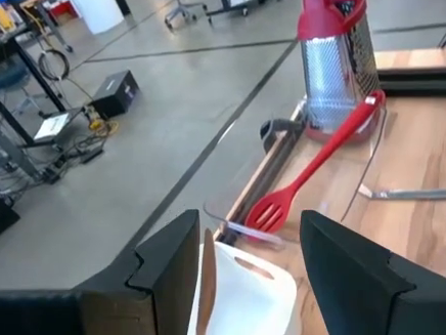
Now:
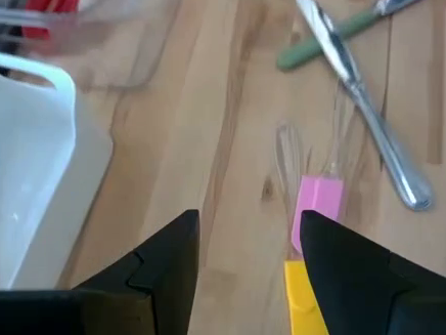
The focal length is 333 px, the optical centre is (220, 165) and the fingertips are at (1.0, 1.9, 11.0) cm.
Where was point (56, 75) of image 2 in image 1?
[276, 271]
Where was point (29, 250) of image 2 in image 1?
out of view
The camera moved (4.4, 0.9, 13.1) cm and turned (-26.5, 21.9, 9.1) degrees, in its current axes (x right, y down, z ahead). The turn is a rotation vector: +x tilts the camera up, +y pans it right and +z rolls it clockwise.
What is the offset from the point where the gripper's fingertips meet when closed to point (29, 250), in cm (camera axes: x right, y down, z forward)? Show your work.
Match in image 1: out of view, so can't triangulate
Estimated depth ≈ 20.7 cm
Right of the camera ≈ -12.1 cm
Down from the camera ≈ 5.3 cm
Offset = (right, down, depth) - fingertips = (-12.1, 5.3, 20.7) - (1.0, 1.9, 11.0) = (-13.1, 3.4, 9.7) cm
Between the fingers? no
